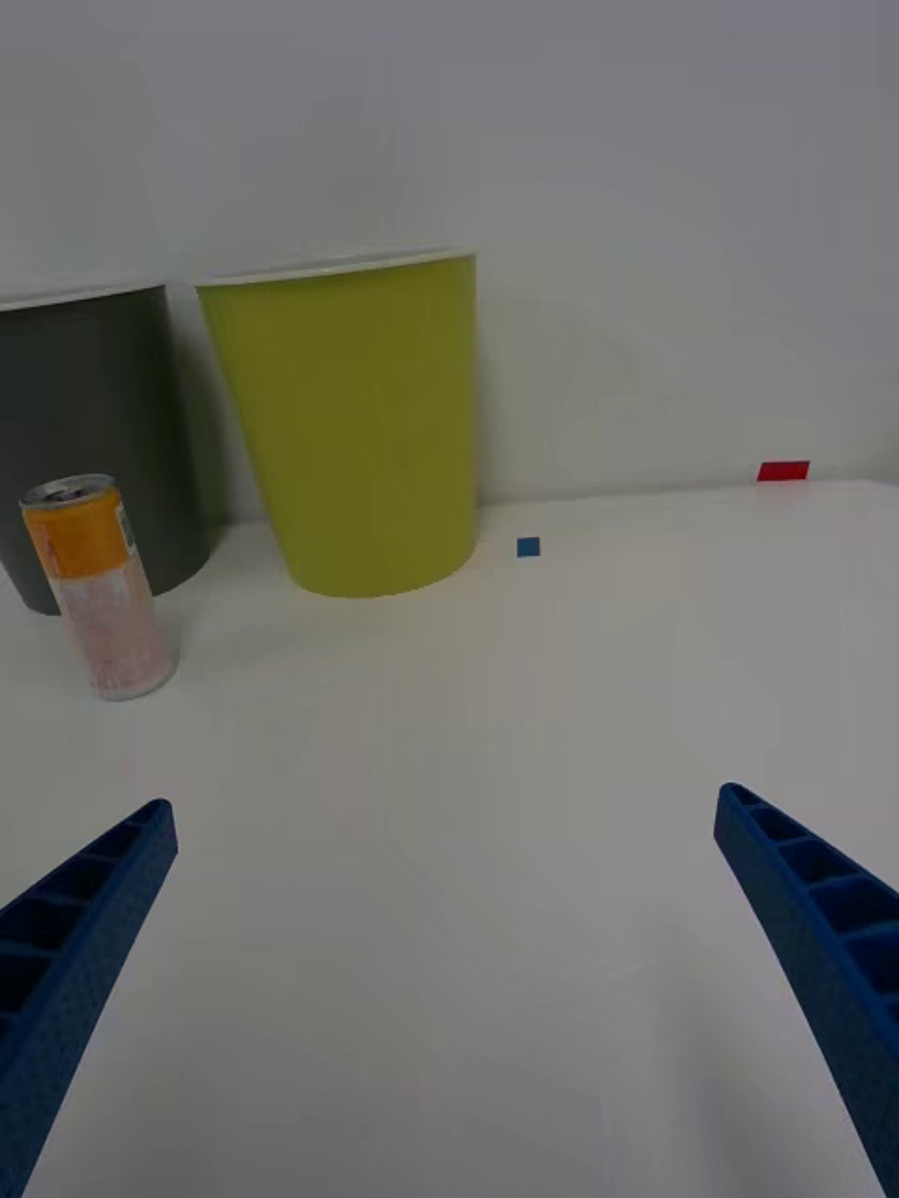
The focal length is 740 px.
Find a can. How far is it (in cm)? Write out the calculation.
Position in the image: (83, 538)
Edges: (61, 480), (144, 693)
Span in the image = sqrt((144 - 61)^2 + (693 - 480)^2) = 229 px
Actual span: about 13.8 cm
Distance from the camera = focal length * actual span / span in the image = 740 * 13.8 / 229 = 44.6 cm
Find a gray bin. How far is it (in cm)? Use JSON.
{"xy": [111, 380], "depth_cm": 50.9}
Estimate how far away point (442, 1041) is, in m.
0.25
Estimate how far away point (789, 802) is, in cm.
33.4
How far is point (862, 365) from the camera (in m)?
0.63
